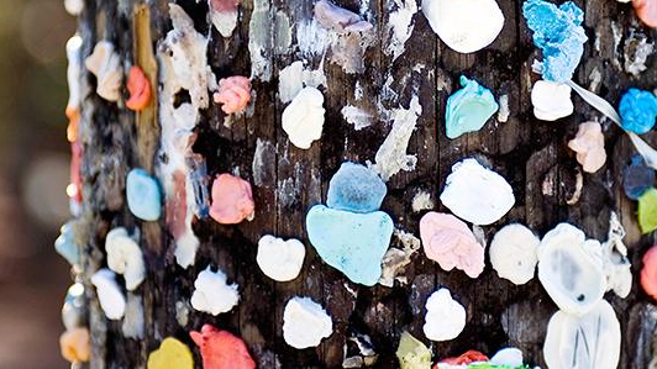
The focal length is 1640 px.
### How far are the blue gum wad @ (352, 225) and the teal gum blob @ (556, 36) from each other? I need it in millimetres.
I get 103mm.

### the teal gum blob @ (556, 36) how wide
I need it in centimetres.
The teal gum blob @ (556, 36): about 2.0cm.

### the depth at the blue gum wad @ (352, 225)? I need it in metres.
Approximately 0.609m.

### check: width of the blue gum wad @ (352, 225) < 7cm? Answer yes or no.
Yes.

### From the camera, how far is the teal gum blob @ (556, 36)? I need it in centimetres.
It's about 61.2cm away.

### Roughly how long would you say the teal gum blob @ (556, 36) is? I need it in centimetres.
Approximately 3.1cm.

